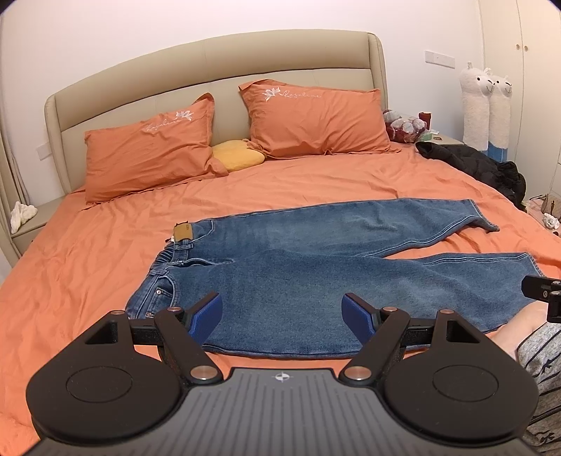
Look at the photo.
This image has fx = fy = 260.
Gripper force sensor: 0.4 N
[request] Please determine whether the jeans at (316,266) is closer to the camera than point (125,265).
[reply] Yes.
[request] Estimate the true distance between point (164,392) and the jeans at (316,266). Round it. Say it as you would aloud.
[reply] Forty-four centimetres.
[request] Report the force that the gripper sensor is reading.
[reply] 0.4 N
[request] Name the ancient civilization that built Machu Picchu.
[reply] Machu Picchu was built by the Inca civilization.
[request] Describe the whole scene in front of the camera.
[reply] A pair of blue jeans is spread out across a bed with orange bedding, matching pillows and a padded beige headboard. Two tall white plush-looking figures stand near the far right corner, with a dark bundle of fabric on the bed's edge close by. A black two-fingered gripper with blue-tipped fingers reaches in from the bottom.
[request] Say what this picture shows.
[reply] A black gripper with blue fingertips is held over a bed where a pair of blue jeans lies on an orange cover.
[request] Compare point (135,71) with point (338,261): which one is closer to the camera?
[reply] Point (338,261).
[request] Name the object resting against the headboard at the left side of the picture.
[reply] It is an orange pillow.
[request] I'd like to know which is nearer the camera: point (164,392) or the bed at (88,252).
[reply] Point (164,392).
